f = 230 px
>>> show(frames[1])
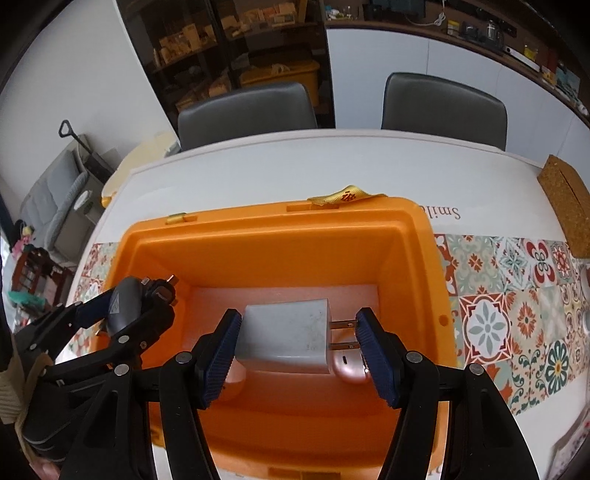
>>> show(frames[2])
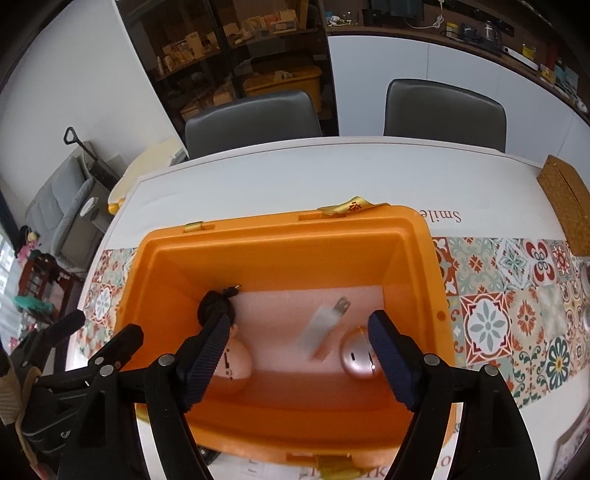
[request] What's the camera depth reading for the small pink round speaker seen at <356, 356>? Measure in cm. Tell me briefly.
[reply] 21.8 centimeters, roughly.
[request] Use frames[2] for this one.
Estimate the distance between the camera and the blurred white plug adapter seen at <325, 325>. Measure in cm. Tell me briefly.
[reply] 27.2 centimeters from the camera.
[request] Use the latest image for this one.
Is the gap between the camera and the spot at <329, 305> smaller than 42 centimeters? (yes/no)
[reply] Yes
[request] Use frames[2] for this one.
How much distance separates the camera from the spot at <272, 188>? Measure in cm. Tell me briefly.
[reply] Somewhere near 43.5 centimeters.
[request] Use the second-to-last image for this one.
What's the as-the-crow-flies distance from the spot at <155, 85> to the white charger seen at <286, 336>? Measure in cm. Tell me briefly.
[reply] approx 128.3 centimeters
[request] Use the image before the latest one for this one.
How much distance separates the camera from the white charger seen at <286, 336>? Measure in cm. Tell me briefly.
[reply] Somewhere near 10.2 centimeters.
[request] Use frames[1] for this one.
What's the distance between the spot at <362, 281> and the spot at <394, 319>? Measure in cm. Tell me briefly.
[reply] ~7.5 centimeters
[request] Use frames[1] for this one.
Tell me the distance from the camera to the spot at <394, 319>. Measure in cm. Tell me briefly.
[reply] About 18.8 centimeters from the camera.
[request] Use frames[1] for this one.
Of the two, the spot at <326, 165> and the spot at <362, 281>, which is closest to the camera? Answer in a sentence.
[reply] Pretty sure it's the spot at <362, 281>.
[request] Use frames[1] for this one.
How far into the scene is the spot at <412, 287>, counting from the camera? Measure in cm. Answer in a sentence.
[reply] I'd say 14.3 centimeters.
